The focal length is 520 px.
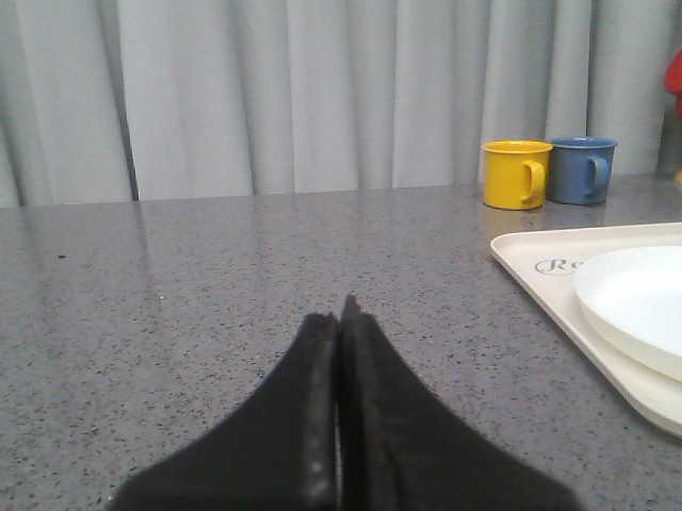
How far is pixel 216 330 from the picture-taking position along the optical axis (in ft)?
1.158

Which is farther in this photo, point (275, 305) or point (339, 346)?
point (275, 305)

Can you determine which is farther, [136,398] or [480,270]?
[480,270]

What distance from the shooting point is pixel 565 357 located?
303mm

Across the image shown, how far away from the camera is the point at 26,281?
0.455 m

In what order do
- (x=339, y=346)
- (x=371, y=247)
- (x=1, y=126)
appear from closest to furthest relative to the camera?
(x=339, y=346) < (x=371, y=247) < (x=1, y=126)

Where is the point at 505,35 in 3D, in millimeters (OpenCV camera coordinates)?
(205, -246, 660)

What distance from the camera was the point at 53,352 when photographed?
335mm

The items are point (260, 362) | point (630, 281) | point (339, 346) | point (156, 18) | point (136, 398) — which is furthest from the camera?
point (156, 18)

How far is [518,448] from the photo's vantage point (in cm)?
23.6

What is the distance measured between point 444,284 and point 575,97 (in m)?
0.431

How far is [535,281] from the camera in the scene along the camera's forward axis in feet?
1.309

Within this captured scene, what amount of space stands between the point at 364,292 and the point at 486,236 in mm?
171

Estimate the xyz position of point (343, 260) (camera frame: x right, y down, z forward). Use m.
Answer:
(0.002, 0.025, 0.467)

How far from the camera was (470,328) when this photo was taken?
34.0 centimetres

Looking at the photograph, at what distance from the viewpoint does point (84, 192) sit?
0.691m

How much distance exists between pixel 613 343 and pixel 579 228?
248mm

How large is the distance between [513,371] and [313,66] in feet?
1.587

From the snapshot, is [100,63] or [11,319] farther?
[100,63]

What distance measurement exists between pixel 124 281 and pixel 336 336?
0.382 meters

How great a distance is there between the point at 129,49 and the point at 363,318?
62.7cm

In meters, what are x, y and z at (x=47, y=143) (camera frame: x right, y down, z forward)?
(-0.370, -0.112, 0.663)

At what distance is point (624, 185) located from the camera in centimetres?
67.4
